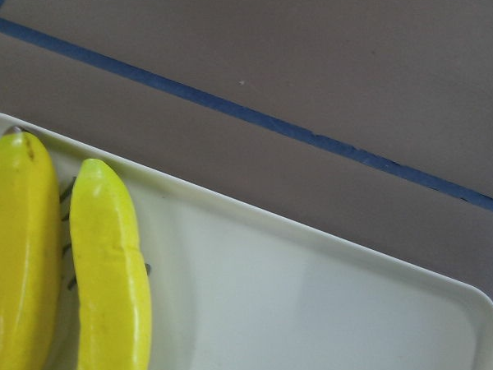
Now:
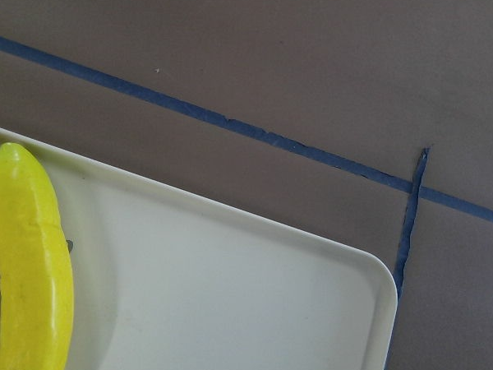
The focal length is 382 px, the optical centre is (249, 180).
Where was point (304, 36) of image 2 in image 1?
[395, 44]
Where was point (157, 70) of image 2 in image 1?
[239, 81]
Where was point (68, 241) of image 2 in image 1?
[146, 264]
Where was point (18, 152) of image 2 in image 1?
[101, 169]
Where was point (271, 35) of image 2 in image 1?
[360, 43]
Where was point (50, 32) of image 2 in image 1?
[130, 41]
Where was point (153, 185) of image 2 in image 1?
[236, 205]
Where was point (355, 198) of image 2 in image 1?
[454, 224]
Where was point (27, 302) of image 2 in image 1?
[110, 333]
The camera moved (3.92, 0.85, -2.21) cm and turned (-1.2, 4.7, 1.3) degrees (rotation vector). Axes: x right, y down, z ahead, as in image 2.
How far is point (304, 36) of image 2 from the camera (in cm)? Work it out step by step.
Same point in image 1: (395, 44)
Lens distortion: small
With the camera's turn undone = (395, 44) rotated by (1.2, -4.7, -1.3) degrees = (358, 36)
Parallax in x = 358 - 304 = 54 px
Pixels from centre = 358 - 249 = 109 px
Depth = (focal length × move right - pixels from centre × move ahead) / parallax = (382 × 3.92 - 109 × (-2.21)) / 54 = (1497.44 - (-240.89)) / 54 = 1738.33 / 54 = 32.2 cm
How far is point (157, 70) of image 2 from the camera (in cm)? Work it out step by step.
Same point in image 1: (239, 81)
Lens distortion: small
With the camera's turn undone = (239, 81) rotated by (1.2, -4.7, -1.3) degrees = (205, 72)
Parallax in x = 205 - 157 = 48 px
Pixels from centre = 205 - 249 = -44 px
Depth = (focal length × move right - pixels from centre × move ahead) / parallax = (382 × 3.92 - (-44) × (-2.21)) / 48 = (1497.44 - 97.24) / 48 = 1400.2 / 48 = 29.2 cm
